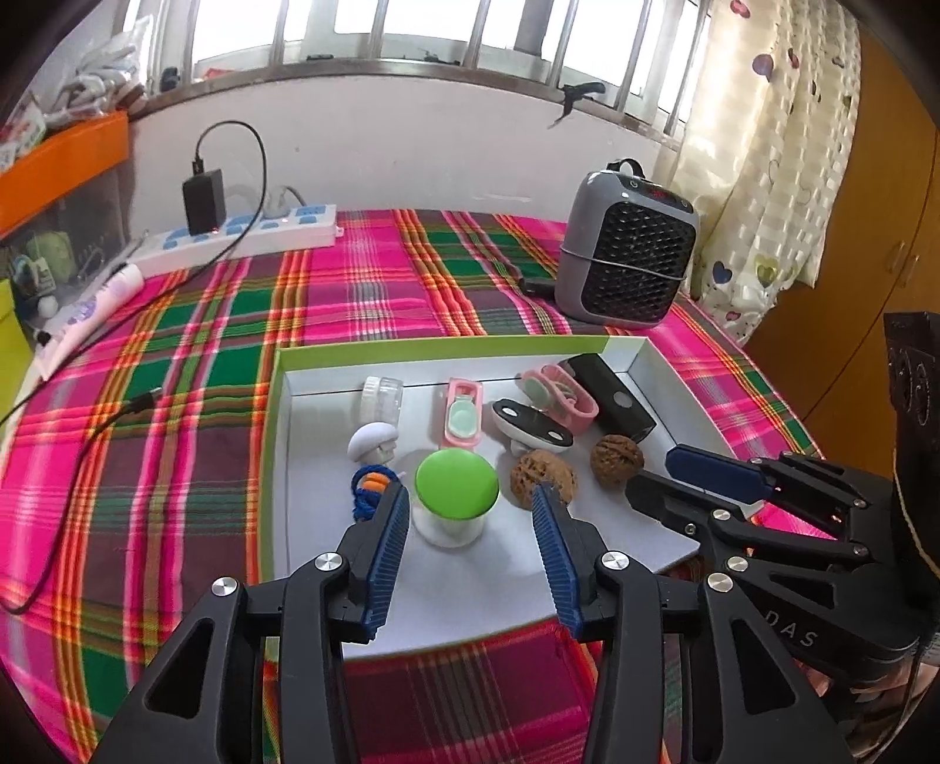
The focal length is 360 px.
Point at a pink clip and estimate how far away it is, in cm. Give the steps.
Position in the image: (576, 412)
Edge pixels: (534, 369), (589, 425)
Size in pixels = sqrt((589 - 534)^2 + (425 - 369)^2) = 78 px
Physical size: about 4.6 cm
Distance = focal length * physical size / size in pixels = 360 * 4.6 / 78 = 21.2 cm
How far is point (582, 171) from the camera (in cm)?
51.4
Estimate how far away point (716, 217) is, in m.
0.537
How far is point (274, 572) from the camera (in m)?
0.110
